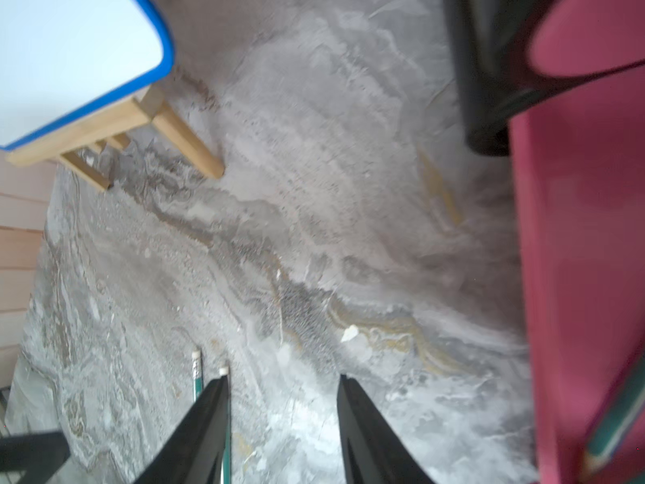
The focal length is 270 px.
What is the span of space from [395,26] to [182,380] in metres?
0.302

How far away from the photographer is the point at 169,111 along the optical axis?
0.179m

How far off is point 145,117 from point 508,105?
0.178 m

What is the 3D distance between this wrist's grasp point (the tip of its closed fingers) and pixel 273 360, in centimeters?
10.7

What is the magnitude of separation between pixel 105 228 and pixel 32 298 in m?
0.212

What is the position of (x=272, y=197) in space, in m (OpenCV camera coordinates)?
(-0.040, -0.032, 0.207)

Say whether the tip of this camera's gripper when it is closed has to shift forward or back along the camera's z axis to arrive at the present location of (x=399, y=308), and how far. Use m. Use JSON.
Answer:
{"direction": "forward", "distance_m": 0.072}

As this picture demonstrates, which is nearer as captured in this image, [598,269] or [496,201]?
[598,269]

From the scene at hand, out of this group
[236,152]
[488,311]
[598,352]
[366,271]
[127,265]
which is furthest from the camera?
[127,265]

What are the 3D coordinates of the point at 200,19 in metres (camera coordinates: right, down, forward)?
(-0.124, -0.210, 0.258)

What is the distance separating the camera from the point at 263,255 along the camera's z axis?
206 mm

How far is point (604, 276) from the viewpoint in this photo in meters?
0.129

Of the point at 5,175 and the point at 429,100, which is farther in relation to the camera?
the point at 5,175

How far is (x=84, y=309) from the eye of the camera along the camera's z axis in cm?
29.7

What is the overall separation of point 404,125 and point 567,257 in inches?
3.97

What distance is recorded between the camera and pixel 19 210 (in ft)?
1.259

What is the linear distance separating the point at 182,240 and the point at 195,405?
0.199 m

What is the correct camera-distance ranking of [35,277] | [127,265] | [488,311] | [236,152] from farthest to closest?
1. [35,277]
2. [127,265]
3. [236,152]
4. [488,311]

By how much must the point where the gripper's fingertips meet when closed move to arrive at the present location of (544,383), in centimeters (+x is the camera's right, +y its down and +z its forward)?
(9.1, -0.2, 1.5)

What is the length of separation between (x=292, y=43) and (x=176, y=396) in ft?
0.972

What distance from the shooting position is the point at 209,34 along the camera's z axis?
0.250 metres

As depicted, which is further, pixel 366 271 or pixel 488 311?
pixel 366 271

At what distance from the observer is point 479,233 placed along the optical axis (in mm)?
156

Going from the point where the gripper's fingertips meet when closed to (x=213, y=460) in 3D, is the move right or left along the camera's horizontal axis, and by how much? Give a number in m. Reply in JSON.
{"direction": "left", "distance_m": 0.019}

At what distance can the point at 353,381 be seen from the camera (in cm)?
9.0

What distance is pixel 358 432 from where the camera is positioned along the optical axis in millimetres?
74

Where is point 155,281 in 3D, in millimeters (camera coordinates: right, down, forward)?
(-168, 37, 251)
